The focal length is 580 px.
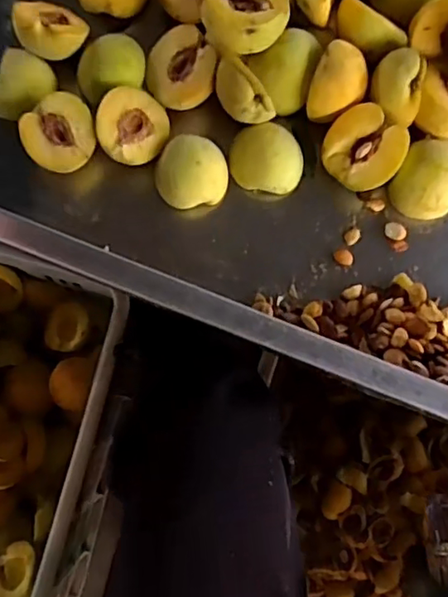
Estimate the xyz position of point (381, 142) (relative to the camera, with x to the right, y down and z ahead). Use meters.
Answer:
(0.119, -0.118, 0.448)

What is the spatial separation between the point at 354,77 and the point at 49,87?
24.0 centimetres

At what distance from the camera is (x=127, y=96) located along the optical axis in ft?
1.50

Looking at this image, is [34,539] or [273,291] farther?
[34,539]

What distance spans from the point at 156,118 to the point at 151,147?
2.3cm

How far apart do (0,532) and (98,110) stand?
1.463 ft

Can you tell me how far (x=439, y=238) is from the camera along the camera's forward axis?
0.47 meters

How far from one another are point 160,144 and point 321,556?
20.70 inches

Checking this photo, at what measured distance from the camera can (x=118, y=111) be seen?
0.45m

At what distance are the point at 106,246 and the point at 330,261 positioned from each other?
17.9cm

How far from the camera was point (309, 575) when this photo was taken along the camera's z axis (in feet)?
2.33

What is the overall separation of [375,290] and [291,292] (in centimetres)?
6.5

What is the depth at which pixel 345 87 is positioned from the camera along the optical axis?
0.45 meters

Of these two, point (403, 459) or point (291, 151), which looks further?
point (403, 459)

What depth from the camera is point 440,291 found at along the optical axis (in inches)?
18.02

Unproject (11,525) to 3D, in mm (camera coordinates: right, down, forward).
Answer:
(-227, 243, 607)

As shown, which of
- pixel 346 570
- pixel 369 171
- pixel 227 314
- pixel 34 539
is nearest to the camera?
pixel 227 314

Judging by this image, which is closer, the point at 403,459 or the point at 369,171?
the point at 369,171

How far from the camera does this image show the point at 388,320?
43.6 cm

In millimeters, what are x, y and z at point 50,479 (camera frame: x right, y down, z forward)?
(-191, 200, 631)

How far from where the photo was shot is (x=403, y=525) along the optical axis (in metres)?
0.69

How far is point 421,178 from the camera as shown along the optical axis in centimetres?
45.0

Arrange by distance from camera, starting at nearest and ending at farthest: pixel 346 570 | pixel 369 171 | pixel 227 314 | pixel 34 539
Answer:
pixel 227 314
pixel 369 171
pixel 34 539
pixel 346 570
